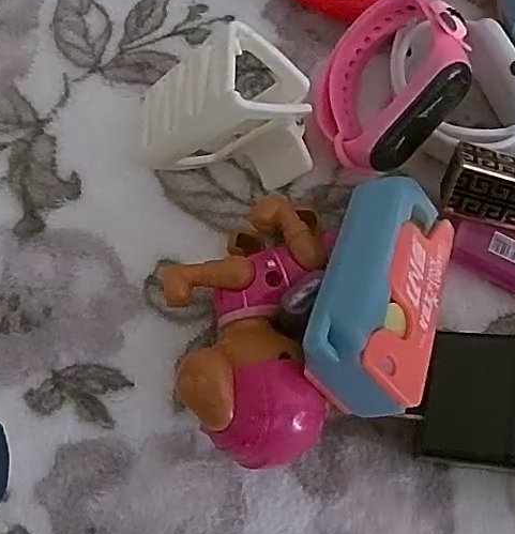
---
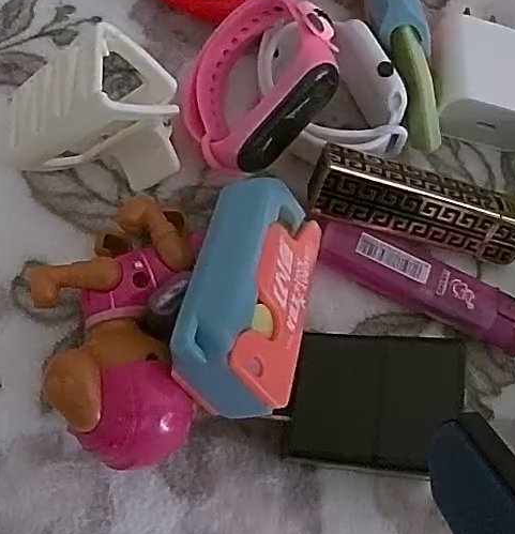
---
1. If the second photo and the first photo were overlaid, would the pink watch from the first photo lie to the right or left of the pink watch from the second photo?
right
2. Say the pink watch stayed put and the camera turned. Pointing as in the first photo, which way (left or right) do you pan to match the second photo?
right
